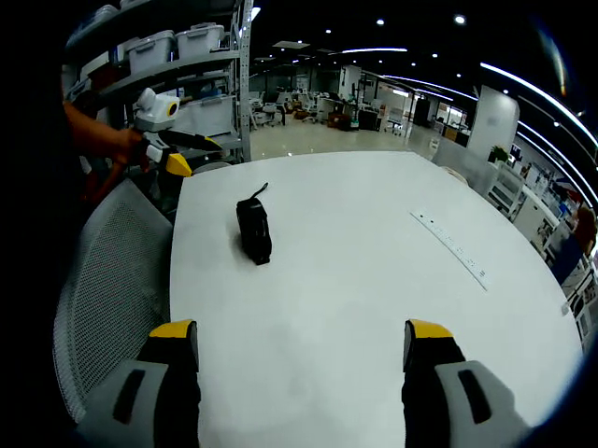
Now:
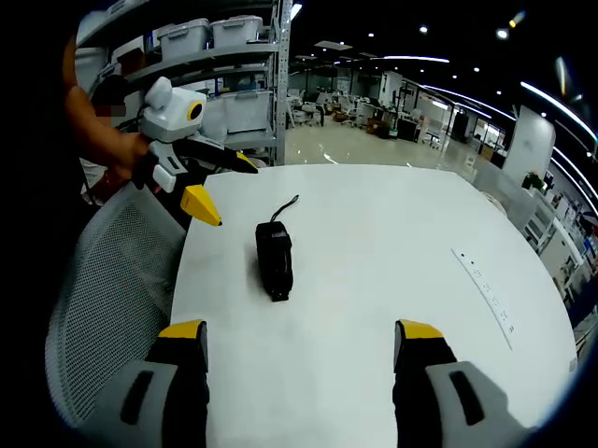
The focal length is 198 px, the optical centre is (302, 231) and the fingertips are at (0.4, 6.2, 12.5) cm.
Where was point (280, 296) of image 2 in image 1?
[262, 259]
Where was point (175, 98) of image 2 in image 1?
[157, 101]
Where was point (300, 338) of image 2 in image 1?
[285, 305]
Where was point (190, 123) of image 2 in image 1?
[169, 118]
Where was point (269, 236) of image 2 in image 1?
[248, 208]
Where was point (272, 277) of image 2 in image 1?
[253, 241]
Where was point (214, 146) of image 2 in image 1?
[188, 134]
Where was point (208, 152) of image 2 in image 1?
[184, 139]
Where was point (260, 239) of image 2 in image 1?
[240, 213]
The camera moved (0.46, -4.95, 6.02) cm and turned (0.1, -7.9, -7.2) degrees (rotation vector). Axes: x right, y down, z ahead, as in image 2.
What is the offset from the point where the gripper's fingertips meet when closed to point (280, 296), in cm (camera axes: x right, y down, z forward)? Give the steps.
Same point in image 1: (262, 259)
Lens distortion: small
Corrected for the turn = (262, 259) rotated by (-0.1, 7.9, 7.2) degrees = (287, 255)
Shift in y = 255 - 296 = -41 px
Pixels from centre = 255 - 231 = 24 px
Depth = (focal length · move down - pixels from centre · move ahead) / shift = (198 · (-4.95) - 24 · 6.02) / (-41) = (-980.1 - 144.48) / (-41) = -1124.58 / (-41) = 27.4 cm
Right of the camera ≈ -3.2 cm
Down from the camera ≈ 9.4 cm
From the fingertips = (right, down, depth) - fingertips = (-3.2, 9.4, 27.4) - (0.4, 6.2, 12.5) = (-3.6, 3.2, 14.9) cm
Between the fingers? no
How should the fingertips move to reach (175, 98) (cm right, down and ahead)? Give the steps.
Same point in image 1: (157, 101)
Lens distortion: too large to triangulate
Estimated depth ≈ 15.5 cm
Right of the camera ≈ -14.9 cm
Down from the camera ≈ -15.5 cm
From the fingertips = (right, down, depth) - fingertips = (-14.9, -15.5, 15.5) - (0.4, 6.2, 12.5) = (-15.3, -21.7, 3.0) cm
Between the fingers? no
